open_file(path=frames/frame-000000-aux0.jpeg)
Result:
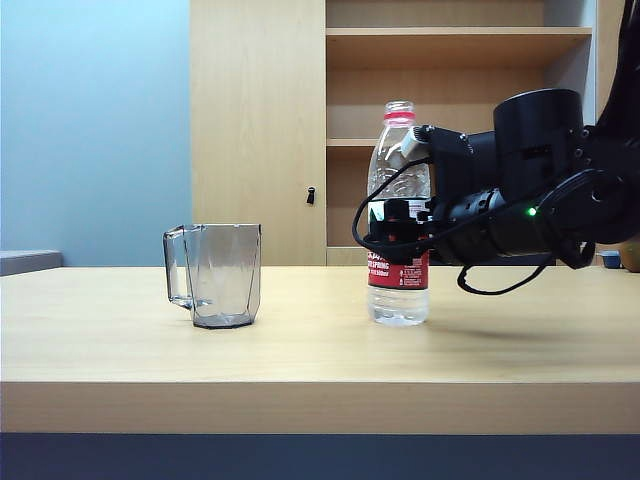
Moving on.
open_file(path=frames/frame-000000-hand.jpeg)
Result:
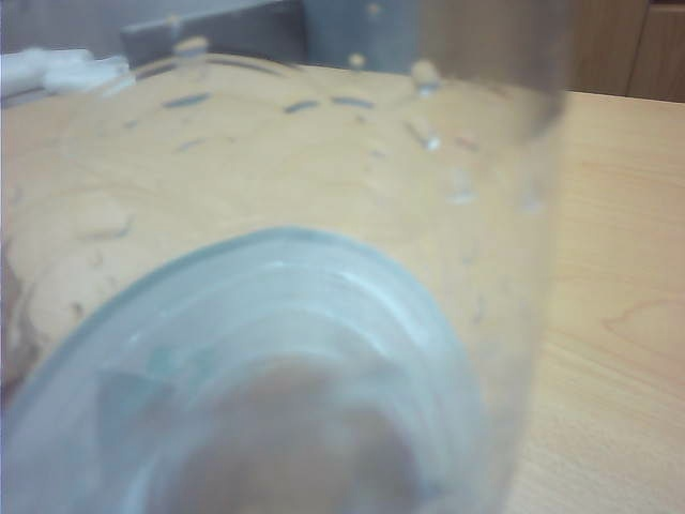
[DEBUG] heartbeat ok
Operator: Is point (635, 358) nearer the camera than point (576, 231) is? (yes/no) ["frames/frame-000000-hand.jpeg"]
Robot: Yes.
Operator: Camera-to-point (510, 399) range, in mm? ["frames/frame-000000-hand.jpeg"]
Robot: 214 millimeters.
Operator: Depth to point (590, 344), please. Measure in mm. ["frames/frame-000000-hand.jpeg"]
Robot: 237 millimeters.
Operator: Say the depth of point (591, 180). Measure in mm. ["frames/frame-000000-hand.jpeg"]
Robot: 387 millimeters.
